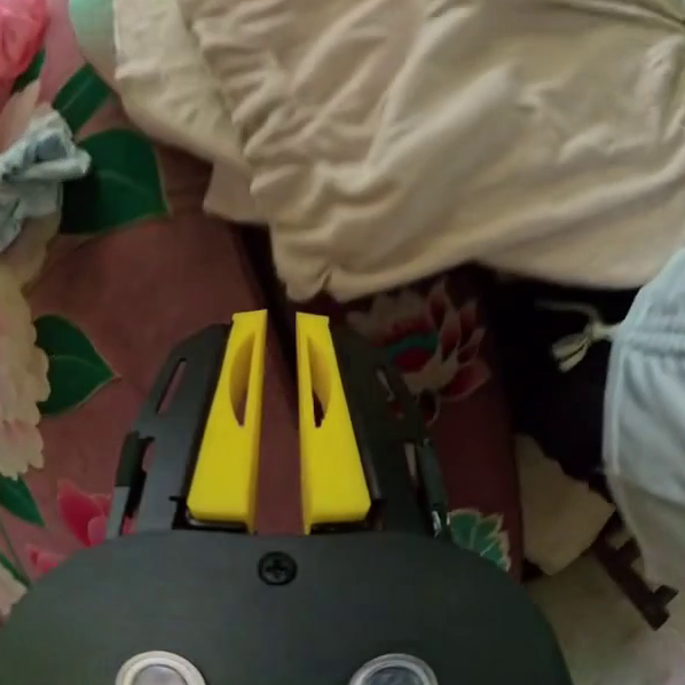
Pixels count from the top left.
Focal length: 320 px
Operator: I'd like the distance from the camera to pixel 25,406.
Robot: 11.5 inches.
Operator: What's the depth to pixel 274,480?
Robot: 11.1 inches.
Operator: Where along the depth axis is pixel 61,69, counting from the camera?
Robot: 8.9 inches.
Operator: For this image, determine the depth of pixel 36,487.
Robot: 12.3 inches.
